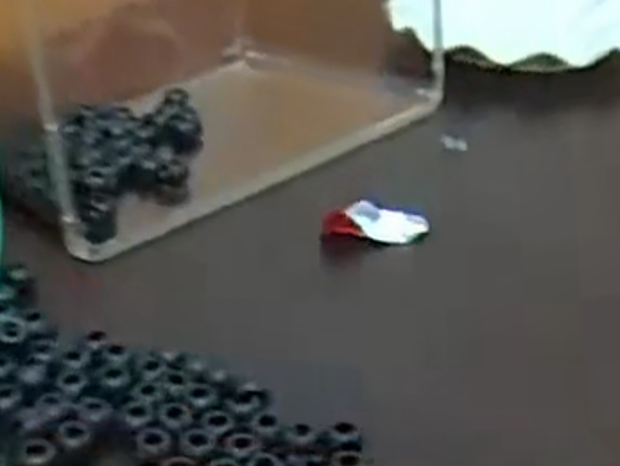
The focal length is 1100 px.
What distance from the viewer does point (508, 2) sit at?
0.910 m

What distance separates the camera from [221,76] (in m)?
0.741

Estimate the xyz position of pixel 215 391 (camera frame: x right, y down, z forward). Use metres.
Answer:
(-0.037, 0.062, 0.423)

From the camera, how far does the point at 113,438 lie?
15.65 inches

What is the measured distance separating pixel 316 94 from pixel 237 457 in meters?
0.404

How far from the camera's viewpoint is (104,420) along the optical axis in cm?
40.6

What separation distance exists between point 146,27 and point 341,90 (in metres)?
0.139

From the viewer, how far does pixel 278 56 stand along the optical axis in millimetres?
755

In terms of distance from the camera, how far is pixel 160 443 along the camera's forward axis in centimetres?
39.4

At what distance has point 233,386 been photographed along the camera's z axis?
426 mm

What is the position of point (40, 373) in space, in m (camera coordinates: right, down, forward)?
(-0.106, 0.056, 0.424)

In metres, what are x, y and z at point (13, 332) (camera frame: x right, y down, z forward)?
(-0.121, 0.040, 0.437)

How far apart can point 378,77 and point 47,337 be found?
366mm

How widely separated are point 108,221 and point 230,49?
0.251m

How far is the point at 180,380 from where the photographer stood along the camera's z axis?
0.427 m

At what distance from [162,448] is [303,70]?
1.357ft

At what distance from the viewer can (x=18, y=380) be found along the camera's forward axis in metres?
0.421

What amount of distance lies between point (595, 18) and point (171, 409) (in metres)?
0.565
